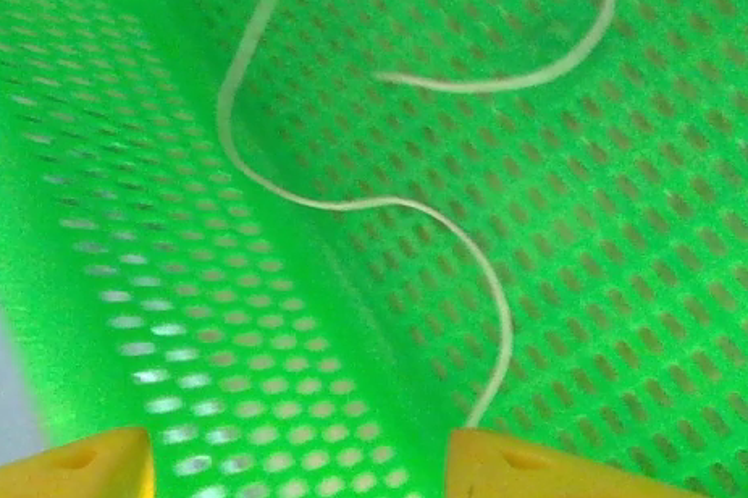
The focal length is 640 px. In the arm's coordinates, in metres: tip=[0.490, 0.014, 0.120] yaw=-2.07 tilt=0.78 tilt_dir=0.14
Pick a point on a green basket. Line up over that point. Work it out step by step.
Green basket: at (301, 354)
Going straight down, the gripper lands at: (477, 390)
Offset right in the picture ≈ -0.041 m
Offset up in the picture ≈ 0.011 m
Picture right, in the arm's axes = (cos(yaw), sin(yaw)) = (cos(-2.07), sin(-2.07)) = (-0.479, -0.878)
Picture up, in the arm's axes = (-sin(yaw), cos(yaw)) = (0.878, -0.479)
Move = offset right × picture right + offset up × picture up = -0.041 × (-0.479, -0.878) + 0.011 × (0.878, -0.479) = (0.029, 0.031) m
New position = tip + move = (0.490, 0.014) + (0.029, 0.031) = (0.519, 0.045) m
Length of the move = √(0.029² + 0.031²) = 0.042 m
Already lined up (within 0.02 m)? 0.042 ≥ 0.02, so no
